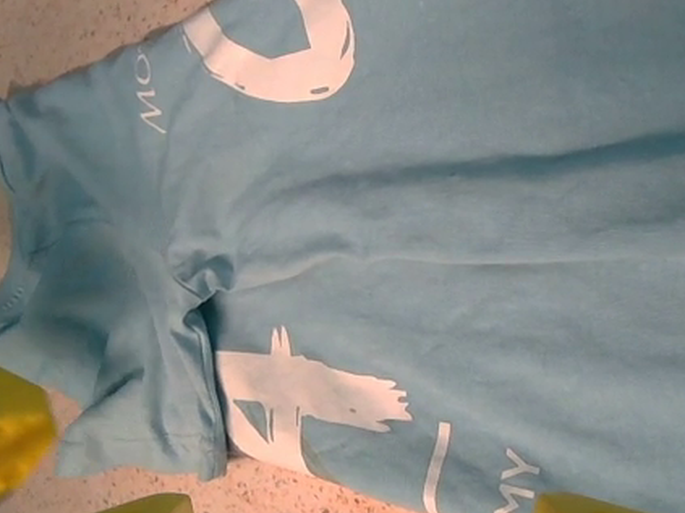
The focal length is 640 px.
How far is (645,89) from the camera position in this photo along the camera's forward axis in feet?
0.59

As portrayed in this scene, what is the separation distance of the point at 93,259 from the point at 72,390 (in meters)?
0.09

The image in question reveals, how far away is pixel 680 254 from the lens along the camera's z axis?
0.17 meters

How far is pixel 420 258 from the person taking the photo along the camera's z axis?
0.762 ft

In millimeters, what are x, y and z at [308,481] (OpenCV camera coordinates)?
(-15, 100, 278)

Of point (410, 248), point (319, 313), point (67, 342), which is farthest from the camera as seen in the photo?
point (67, 342)

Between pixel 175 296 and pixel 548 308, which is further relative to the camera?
pixel 175 296

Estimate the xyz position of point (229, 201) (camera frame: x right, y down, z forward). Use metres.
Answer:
(-0.053, -0.026, 0.301)

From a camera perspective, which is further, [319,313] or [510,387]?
[319,313]

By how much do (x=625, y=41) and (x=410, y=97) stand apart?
75mm

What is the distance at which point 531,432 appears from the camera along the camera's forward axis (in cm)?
20.5

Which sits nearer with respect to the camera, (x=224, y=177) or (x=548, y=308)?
(x=548, y=308)

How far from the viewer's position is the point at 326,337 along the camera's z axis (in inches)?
10.34

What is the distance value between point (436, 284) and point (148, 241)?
18.5 cm

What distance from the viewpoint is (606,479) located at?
18.9 centimetres

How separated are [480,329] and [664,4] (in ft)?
0.36

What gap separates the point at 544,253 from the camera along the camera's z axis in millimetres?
200

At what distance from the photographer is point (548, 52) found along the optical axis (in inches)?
7.80

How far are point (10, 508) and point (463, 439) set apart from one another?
0.46 m

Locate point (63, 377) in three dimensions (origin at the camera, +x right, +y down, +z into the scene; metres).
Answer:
(-0.181, 0.079, 0.411)

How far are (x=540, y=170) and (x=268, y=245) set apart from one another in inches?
5.09

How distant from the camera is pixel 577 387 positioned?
19.4 cm

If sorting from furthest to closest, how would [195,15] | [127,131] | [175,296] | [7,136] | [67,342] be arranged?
[7,136] > [67,342] > [127,131] > [175,296] > [195,15]
